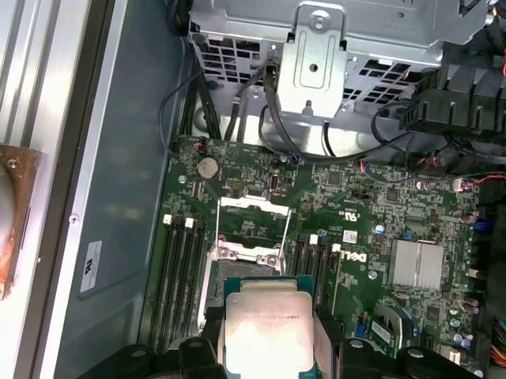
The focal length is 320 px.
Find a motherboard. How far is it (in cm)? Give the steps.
Position in the image: (247, 211)
Endpoints: (154, 241), (467, 278)
Apparent span = √((467 − 154)² + (278 − 241)²) = 315 px
Real span ≈ 30.2 cm
Distance = focal length × real span ÷ apparent span = 320 × 30.2 ÷ 315 = 30.7 cm
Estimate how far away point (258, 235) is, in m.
0.302
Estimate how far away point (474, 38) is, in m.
0.230
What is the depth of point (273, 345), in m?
0.149
